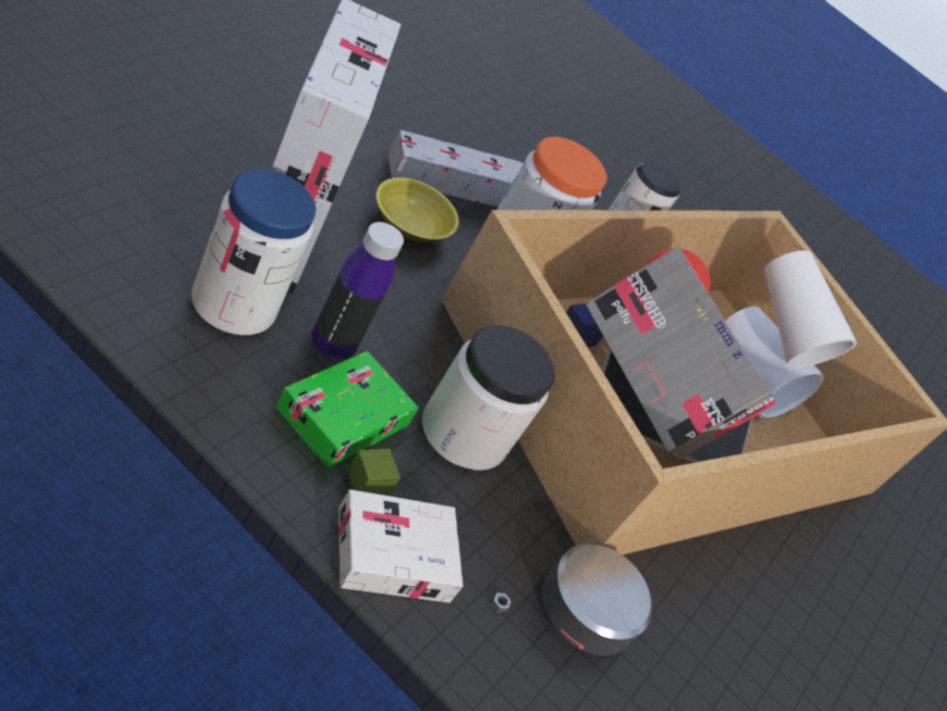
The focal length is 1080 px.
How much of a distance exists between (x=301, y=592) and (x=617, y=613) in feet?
3.559

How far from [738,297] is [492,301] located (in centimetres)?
39.2

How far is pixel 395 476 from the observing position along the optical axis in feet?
2.785

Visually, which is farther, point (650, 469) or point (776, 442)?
point (776, 442)

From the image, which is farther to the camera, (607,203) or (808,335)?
(607,203)

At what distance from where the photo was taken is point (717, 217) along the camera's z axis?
1.142 m

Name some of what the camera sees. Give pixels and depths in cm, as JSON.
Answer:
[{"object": "bowl", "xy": [416, 209], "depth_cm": 113.0}, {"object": "box", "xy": [335, 107], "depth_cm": 84.1}]

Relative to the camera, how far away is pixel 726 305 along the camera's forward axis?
1257mm

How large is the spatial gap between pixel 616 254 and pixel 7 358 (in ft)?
4.079

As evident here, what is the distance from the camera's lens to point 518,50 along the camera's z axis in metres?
1.468

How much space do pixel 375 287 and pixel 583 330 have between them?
0.258 metres

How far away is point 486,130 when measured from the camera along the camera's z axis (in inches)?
51.17

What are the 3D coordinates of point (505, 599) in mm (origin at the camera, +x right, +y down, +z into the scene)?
(25, 190, 844)

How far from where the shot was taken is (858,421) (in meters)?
1.135

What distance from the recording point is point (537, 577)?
2.882ft

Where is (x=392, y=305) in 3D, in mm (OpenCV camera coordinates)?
(-76, -48, 1023)

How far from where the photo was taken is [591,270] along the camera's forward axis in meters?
1.114

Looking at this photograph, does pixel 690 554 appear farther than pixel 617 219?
No
